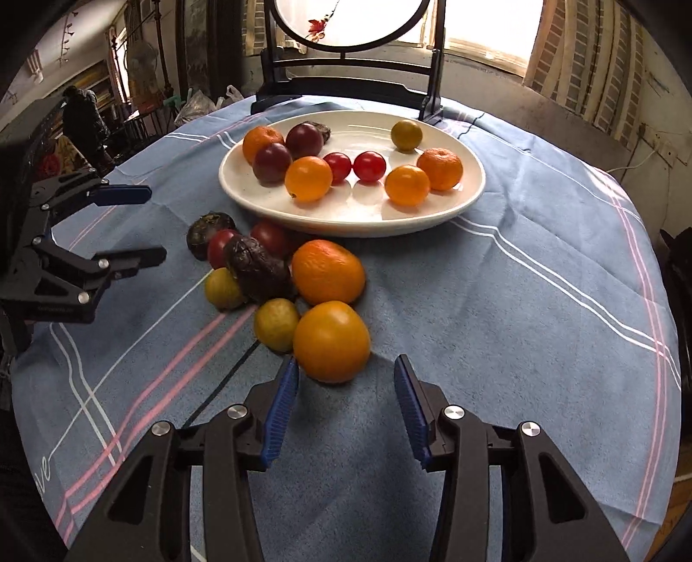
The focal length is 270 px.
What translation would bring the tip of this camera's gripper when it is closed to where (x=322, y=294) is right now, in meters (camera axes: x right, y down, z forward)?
(-0.014, -0.037, 0.010)

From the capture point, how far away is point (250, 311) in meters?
0.159

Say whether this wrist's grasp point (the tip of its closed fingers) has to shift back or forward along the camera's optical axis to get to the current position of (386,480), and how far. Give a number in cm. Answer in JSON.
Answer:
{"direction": "back", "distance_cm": 2.8}

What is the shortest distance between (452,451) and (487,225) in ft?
0.661

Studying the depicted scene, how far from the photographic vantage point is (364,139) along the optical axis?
295 mm

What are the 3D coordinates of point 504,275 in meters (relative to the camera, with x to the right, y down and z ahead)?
(0.119, -0.014, 0.176)

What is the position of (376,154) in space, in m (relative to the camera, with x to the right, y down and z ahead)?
(0.025, -0.126, 0.215)

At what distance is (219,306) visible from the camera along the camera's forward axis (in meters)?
0.153

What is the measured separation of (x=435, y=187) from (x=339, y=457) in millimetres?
221

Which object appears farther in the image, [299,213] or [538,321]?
[299,213]

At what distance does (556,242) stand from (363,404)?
243 millimetres

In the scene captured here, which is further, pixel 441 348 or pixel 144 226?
pixel 144 226

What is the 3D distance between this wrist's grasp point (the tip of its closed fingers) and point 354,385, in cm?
1.1

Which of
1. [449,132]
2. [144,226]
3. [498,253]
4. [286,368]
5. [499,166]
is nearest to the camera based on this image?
[286,368]

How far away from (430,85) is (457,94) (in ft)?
2.366

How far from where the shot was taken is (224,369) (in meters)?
0.136

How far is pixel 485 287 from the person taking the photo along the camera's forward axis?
169 millimetres

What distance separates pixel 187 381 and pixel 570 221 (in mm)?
401

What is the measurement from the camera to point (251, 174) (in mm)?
239

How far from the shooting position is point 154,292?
166mm

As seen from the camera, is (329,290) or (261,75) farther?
(261,75)

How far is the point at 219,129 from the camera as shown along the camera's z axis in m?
0.372

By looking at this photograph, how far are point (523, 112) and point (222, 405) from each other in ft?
3.865

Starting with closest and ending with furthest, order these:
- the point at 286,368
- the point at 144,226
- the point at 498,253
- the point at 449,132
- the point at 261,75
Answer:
the point at 286,368 → the point at 498,253 → the point at 144,226 → the point at 449,132 → the point at 261,75

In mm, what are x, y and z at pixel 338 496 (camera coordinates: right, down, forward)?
(-4, 94, 97)

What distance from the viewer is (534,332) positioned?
0.485 ft

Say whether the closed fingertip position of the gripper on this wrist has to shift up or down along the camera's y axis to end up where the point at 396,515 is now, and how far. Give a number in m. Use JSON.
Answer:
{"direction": "down", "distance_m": 0.065}
